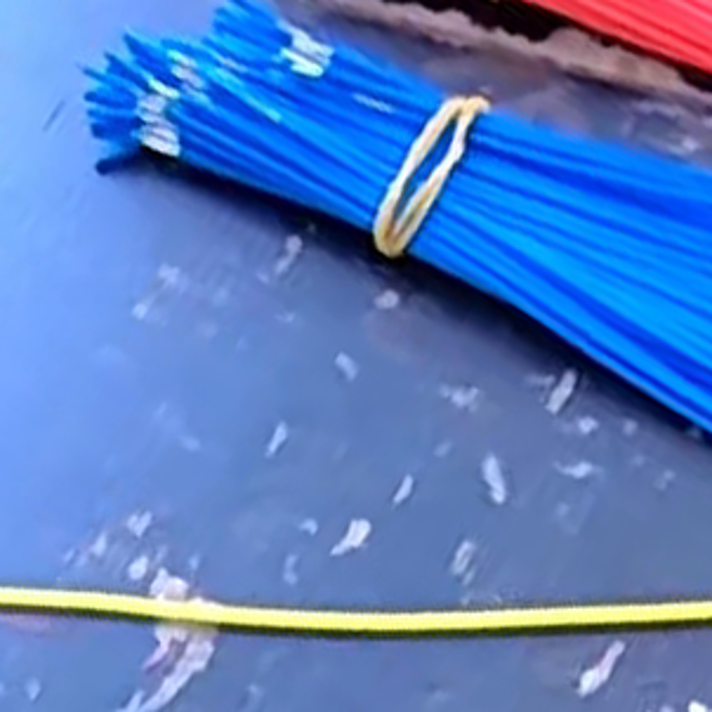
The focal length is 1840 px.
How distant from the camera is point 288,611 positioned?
389 mm

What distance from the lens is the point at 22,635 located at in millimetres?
390

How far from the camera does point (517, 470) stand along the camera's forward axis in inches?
16.15

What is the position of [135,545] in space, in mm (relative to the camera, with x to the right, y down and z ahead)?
(-48, 41, 403)

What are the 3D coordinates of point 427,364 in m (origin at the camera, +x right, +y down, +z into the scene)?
(0.017, 0.002, 0.432)

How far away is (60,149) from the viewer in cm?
48.5

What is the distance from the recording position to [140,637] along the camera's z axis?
0.39 metres

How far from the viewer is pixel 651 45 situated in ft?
1.60

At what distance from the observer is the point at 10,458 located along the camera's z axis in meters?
0.42

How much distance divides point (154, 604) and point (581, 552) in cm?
9.1

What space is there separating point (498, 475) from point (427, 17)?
0.508ft

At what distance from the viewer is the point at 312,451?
41.6cm

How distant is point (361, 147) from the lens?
1.483 ft

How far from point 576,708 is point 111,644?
96mm

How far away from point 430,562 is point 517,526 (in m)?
0.02

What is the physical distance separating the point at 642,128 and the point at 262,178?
0.10 m

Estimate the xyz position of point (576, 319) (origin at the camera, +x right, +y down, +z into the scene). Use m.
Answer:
(0.051, -0.009, 0.424)
